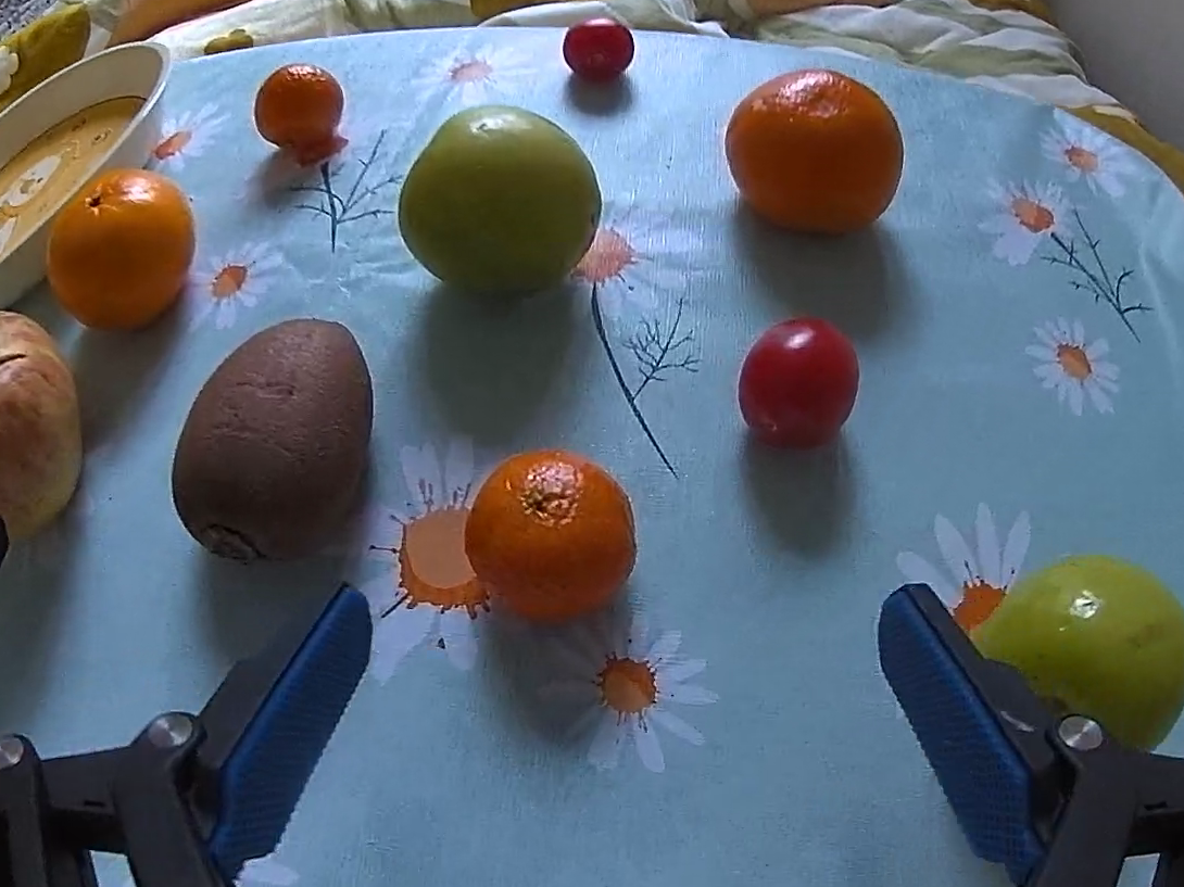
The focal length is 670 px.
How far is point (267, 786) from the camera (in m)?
0.07
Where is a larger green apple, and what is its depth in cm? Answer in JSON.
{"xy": [500, 197], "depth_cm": 16.2}
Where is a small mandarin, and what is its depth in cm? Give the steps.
Position in the image: (551, 533)
Endpoints: (474, 498), (629, 576)
Size in pixels = sqrt((629 - 474)^2 + (576 - 498)^2) = 174 px
Physical size: about 3.5 cm
Distance from the camera = focal length * physical size / size in pixels = 670 * 3.5 / 174 = 13.5 cm
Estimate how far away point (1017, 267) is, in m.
0.21
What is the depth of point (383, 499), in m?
0.16
